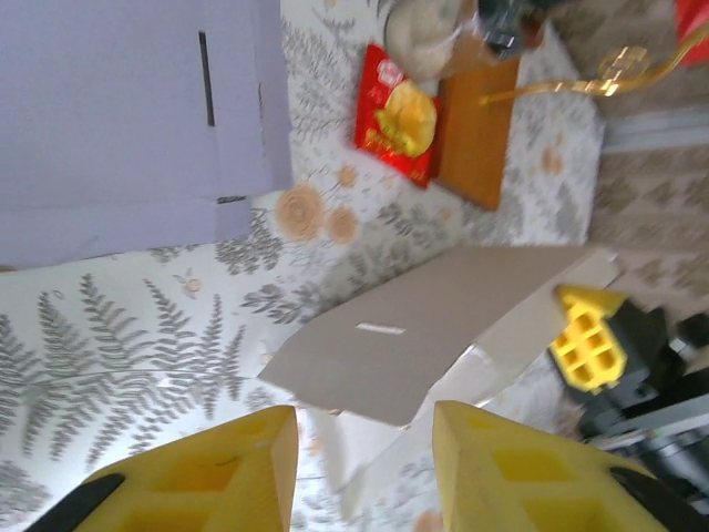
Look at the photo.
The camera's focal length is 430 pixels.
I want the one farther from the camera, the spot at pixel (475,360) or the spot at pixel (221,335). the spot at pixel (221,335)
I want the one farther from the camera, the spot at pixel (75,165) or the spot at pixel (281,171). the spot at pixel (281,171)
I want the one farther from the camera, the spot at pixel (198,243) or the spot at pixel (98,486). the spot at pixel (198,243)
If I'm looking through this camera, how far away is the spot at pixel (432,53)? 13.3 inches
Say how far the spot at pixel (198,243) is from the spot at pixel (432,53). 9.1 inches
